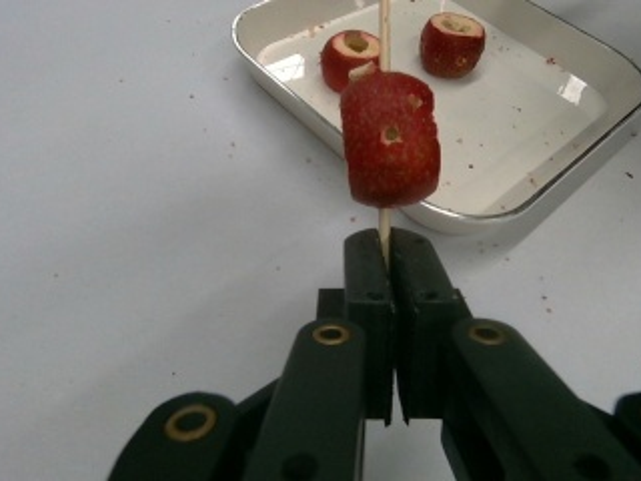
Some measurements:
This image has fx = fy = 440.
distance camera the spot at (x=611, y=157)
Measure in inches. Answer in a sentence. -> The camera sees the spot at (x=611, y=157) at a depth of 7.4 in.
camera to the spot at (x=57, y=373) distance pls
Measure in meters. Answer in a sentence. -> The spot at (x=57, y=373) appears at a camera distance of 0.123 m.
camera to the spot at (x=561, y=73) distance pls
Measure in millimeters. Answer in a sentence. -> In this image, the depth of the spot at (x=561, y=73) is roughly 216 mm.
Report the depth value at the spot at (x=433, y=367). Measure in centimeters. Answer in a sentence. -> In camera coordinates, the spot at (x=433, y=367) has a depth of 7.1 cm.
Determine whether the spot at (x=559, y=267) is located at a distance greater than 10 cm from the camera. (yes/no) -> yes
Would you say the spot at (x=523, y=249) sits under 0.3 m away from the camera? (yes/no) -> yes
